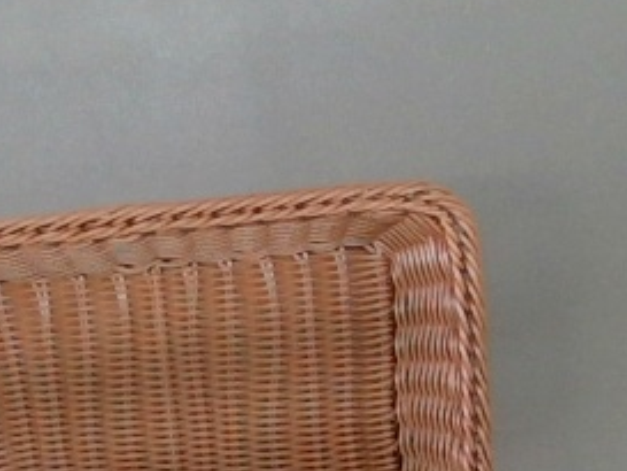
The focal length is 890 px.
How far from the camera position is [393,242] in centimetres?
51.5

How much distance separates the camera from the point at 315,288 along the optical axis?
52.6cm

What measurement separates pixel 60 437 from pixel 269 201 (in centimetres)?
19.3

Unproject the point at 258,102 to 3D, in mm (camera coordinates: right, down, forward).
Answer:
(-33, -74, 517)

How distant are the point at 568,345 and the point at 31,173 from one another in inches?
13.04

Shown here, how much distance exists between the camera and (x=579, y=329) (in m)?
0.555

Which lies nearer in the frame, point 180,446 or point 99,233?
point 99,233

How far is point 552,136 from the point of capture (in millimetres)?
544

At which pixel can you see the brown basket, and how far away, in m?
(155, 217), 0.455 m

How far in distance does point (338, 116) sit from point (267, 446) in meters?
0.197

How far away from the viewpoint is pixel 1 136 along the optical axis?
49.5cm

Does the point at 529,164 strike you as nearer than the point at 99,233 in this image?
No

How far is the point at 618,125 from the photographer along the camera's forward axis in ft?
1.802

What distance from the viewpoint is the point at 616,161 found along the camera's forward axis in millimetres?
551

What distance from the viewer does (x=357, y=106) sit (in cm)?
52.6

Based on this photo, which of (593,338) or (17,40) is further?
(593,338)

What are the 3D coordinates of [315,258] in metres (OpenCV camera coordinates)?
(0.000, 0.014, 0.524)

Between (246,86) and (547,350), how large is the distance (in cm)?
23.5
